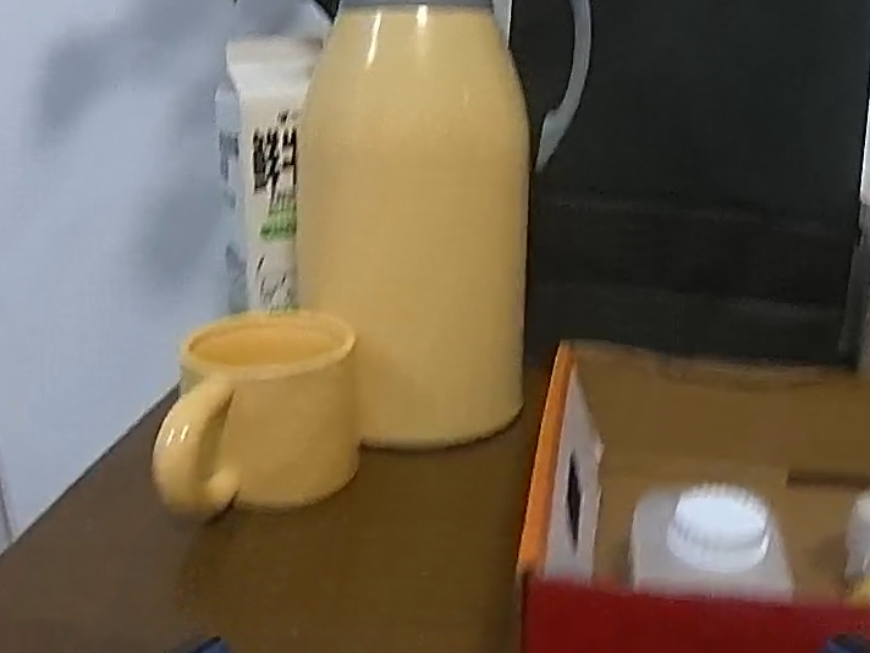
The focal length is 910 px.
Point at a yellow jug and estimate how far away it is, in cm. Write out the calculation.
Pixel: (411, 210)
Opposite edges: (298, 150), (527, 195)
Size in the image = sqrt((527 - 298)**2 + (195 - 150)**2) = 233 px
True size ~ 13.4 cm
Depth = focal length * true size / size in the image = 910 * 13.4 / 233 = 52.3 cm
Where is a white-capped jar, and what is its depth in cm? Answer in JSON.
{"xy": [712, 536], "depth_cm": 34.4}
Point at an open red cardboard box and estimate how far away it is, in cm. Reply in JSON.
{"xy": [778, 641], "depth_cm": 29.1}
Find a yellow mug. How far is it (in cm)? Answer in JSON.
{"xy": [265, 426], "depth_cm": 44.2}
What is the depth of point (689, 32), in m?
0.577
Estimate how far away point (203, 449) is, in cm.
41.5
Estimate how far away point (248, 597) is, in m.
0.390
